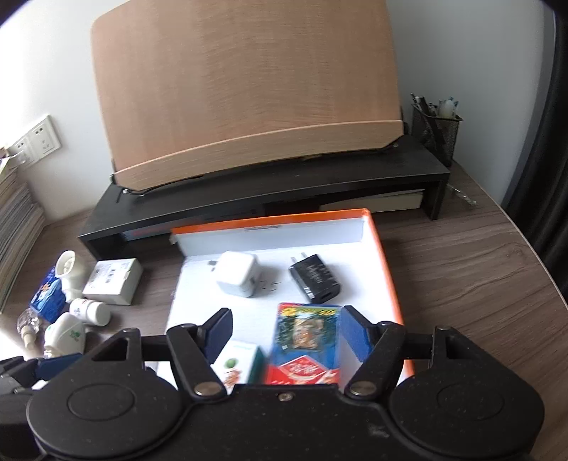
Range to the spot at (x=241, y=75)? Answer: About 25.4 centimeters.
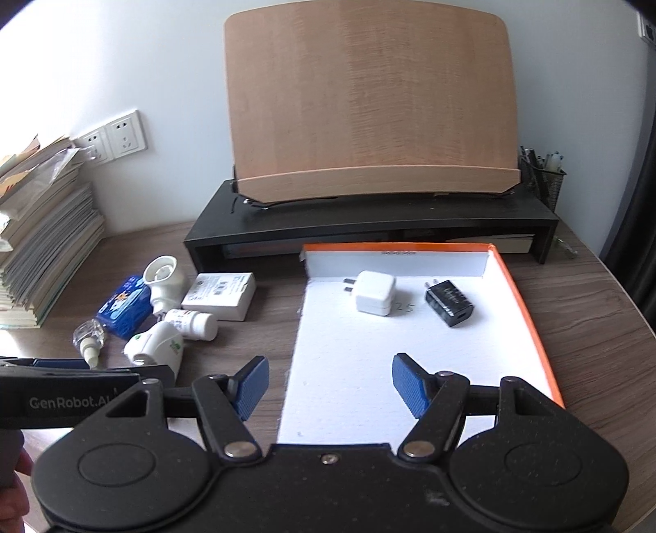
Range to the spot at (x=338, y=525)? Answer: About 3.8 centimeters.
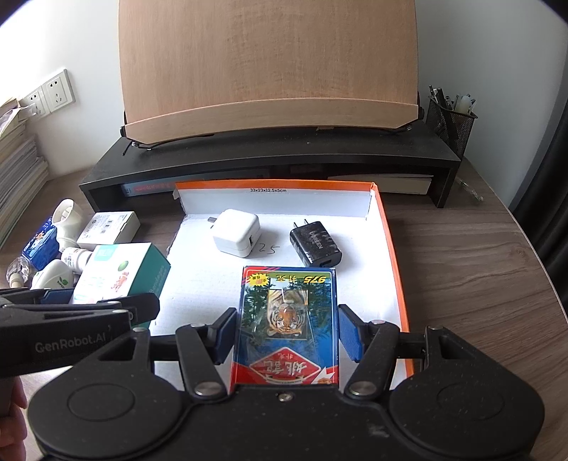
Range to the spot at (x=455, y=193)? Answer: About 32.9 centimeters.
